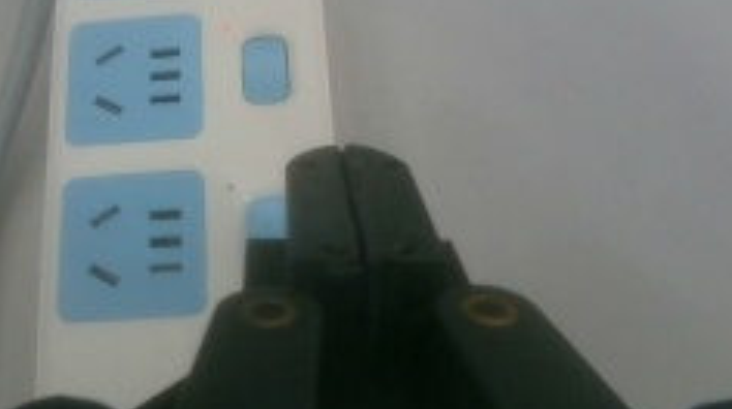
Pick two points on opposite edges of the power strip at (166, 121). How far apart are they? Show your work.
Actual span ≈ 7.0 cm
Edges: (49, 115), (331, 131)
Apparent span = sqrt((331 - 49)^2 + (131 - 115)^2) = 282 px
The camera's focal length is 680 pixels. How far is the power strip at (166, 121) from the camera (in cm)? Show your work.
Depth = focal length * actual span / apparent span = 680 * 7.0 / 282 = 16.9 cm
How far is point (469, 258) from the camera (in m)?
0.180
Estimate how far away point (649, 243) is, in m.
0.179
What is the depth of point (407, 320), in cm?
7.9
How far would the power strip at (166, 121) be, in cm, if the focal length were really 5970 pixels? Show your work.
Depth = focal length * actual span / apparent span = 5970 * 7.0 / 282 = 148.2 cm
